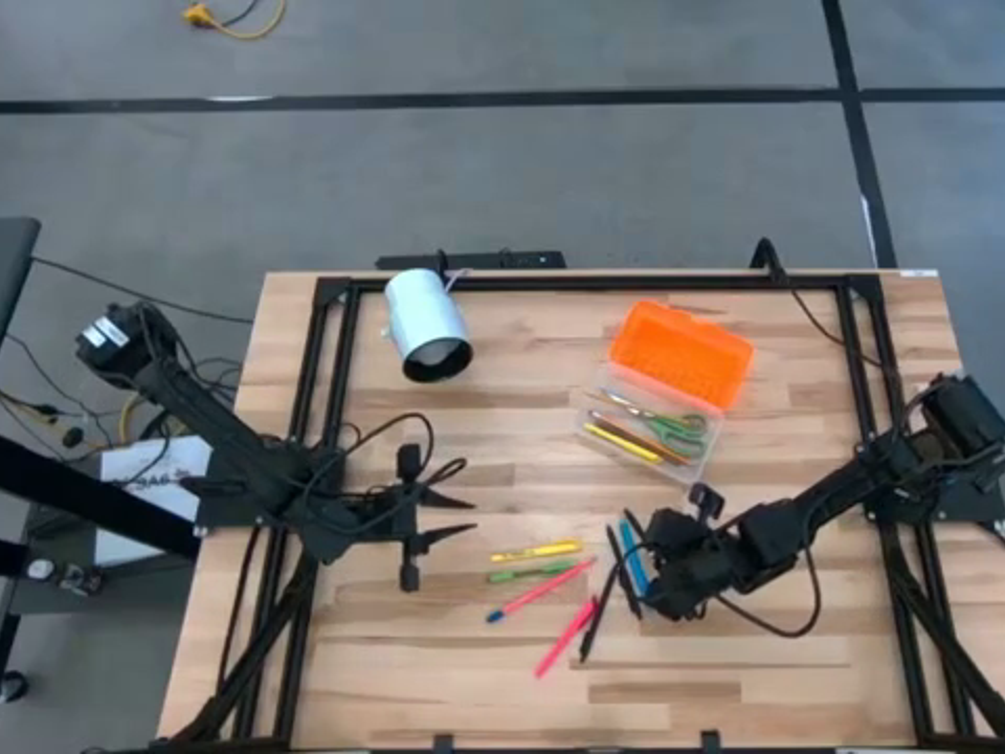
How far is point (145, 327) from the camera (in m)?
0.759
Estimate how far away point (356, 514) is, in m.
0.817
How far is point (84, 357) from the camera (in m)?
0.738
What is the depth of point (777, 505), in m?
0.759
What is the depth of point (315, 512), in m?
0.735
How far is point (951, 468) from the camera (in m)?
0.659
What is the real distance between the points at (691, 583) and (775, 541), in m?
0.107
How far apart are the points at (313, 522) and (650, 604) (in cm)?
43.2
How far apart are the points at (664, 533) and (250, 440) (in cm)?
51.8
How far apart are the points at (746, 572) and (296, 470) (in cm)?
54.8
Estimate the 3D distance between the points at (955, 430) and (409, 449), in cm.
62.8
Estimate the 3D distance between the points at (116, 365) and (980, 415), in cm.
92.8
